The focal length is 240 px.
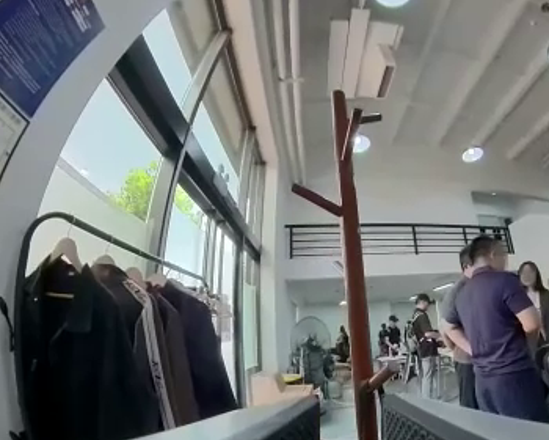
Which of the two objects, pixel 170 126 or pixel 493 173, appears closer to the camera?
pixel 170 126

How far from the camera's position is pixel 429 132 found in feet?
16.108

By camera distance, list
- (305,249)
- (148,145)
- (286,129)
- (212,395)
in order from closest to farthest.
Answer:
(212,395) < (148,145) < (286,129) < (305,249)

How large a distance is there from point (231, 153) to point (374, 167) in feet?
11.686

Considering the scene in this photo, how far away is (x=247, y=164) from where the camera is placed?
12.764 feet

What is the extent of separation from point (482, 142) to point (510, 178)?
1.469 meters

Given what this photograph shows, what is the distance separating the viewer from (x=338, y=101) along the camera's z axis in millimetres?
494

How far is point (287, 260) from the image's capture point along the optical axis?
16.730 ft

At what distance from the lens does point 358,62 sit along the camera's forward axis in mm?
3455

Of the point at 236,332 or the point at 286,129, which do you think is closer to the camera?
the point at 236,332

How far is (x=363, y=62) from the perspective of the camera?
3440 millimetres

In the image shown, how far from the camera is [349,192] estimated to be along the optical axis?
0.392 meters

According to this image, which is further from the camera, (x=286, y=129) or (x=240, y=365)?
(x=286, y=129)

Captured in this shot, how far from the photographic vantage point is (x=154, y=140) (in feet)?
5.467

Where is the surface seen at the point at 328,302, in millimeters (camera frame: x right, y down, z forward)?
(1240, 1949, 5316)

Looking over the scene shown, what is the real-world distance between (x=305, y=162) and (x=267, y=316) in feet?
11.166

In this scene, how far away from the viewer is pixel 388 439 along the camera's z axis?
0.059 metres

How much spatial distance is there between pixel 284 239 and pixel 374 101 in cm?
342.3

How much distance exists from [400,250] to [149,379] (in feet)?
16.818

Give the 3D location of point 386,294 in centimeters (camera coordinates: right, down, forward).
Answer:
(263.2, 172.5, 499.1)

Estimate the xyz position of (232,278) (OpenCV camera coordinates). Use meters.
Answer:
(-0.532, 0.707, 2.959)

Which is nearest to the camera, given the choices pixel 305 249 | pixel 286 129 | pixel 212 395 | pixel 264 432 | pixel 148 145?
pixel 264 432

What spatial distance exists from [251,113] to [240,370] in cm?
374.4
